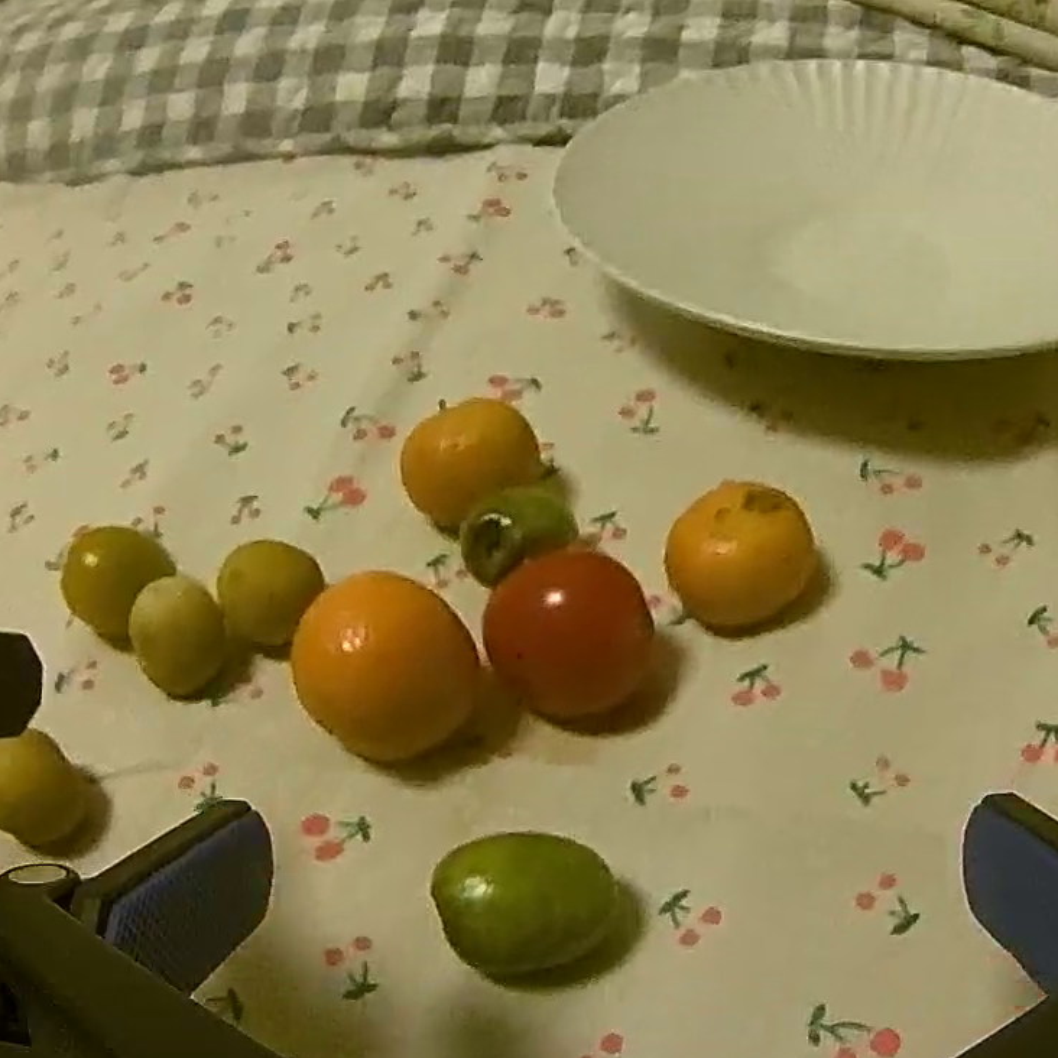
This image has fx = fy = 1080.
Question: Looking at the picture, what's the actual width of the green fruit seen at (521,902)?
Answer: 3.3 centimetres

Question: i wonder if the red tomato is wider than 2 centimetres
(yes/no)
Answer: Yes

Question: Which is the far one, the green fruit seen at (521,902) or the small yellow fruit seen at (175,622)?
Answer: The small yellow fruit

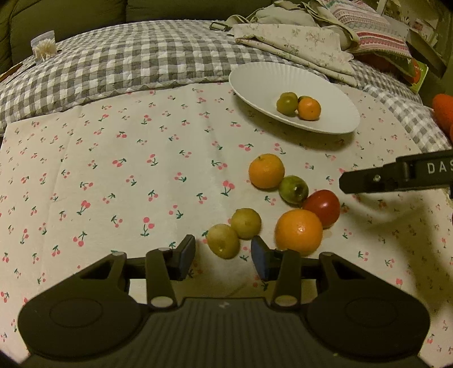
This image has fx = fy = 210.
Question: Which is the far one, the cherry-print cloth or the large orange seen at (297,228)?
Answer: The cherry-print cloth

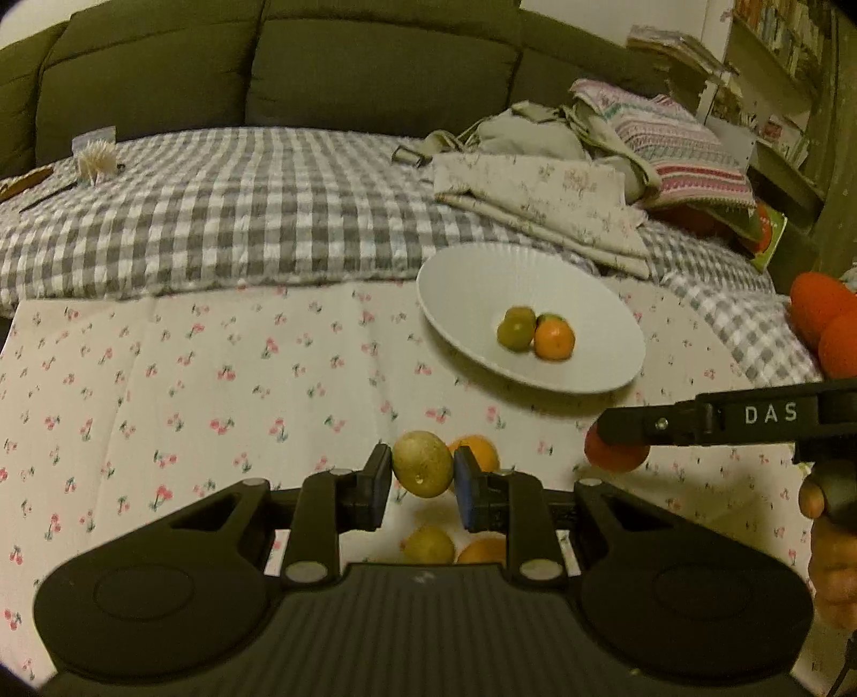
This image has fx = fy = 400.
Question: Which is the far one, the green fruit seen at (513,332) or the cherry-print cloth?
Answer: The green fruit

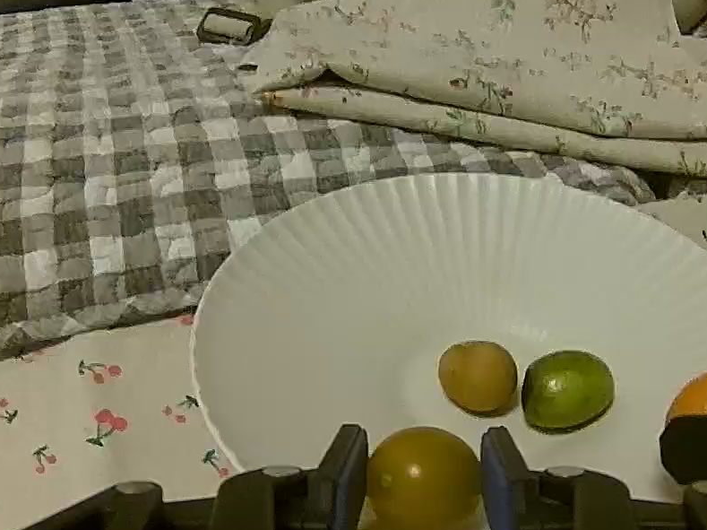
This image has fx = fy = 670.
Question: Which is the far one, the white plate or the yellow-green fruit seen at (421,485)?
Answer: The white plate

